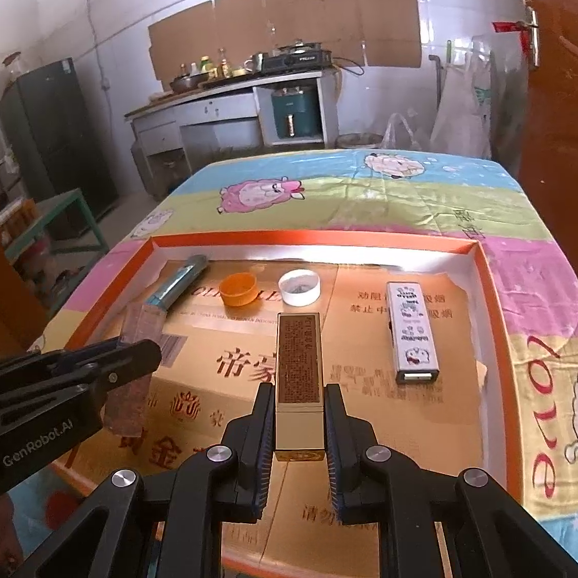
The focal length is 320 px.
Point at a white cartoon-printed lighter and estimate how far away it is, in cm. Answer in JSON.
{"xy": [411, 332], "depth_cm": 18.3}
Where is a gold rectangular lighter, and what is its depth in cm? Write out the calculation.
Position in the image: (299, 370)
Opposite edges: (275, 386), (323, 386)
Size in the image = 323 − 275 = 48 px
Actual size ≈ 1.7 cm
Depth = focal length × actual size ÷ size in the image = 320 × 1.7 ÷ 48 = 11.3 cm
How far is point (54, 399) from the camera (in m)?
0.088
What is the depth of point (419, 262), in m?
0.234
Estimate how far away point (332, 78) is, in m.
1.315
